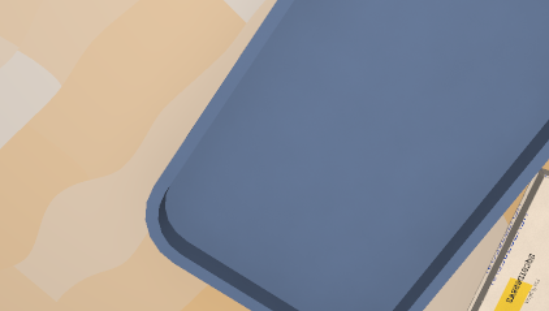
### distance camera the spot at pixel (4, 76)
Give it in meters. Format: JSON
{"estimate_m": 0.449}

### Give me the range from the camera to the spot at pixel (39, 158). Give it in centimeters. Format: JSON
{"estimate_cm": 46.2}

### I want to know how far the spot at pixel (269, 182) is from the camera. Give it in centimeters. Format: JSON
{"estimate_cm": 45.4}

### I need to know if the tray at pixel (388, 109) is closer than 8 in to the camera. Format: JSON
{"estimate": false}

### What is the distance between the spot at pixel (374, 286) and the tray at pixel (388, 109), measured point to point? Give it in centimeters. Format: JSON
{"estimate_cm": 11.4}

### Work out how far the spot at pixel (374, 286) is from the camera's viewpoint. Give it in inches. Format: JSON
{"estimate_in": 18.5}

